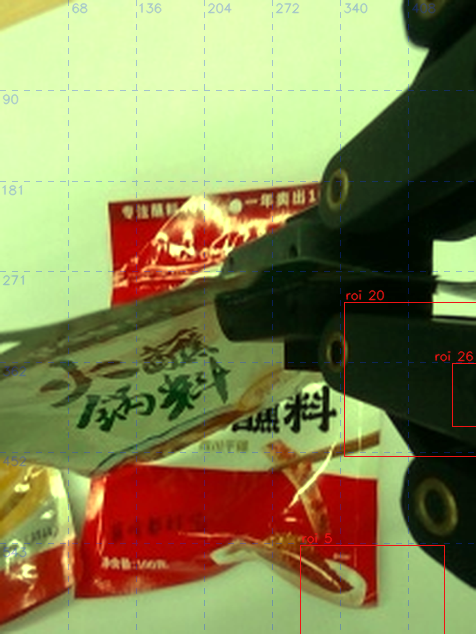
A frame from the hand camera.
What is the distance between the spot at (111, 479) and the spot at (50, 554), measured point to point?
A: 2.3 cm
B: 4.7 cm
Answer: B
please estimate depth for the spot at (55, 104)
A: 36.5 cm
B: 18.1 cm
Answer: A
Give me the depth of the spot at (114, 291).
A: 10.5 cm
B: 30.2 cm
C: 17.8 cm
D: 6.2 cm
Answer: B
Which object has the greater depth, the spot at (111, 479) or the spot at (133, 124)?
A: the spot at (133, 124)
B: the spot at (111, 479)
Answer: A
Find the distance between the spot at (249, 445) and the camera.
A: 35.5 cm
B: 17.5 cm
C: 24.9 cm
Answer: C
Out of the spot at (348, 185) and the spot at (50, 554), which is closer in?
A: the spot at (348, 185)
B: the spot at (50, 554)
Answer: A
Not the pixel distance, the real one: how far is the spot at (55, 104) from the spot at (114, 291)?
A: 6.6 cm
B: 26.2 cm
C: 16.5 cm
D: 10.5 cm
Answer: C
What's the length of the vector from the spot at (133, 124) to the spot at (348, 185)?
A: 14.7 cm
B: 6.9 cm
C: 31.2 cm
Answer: C
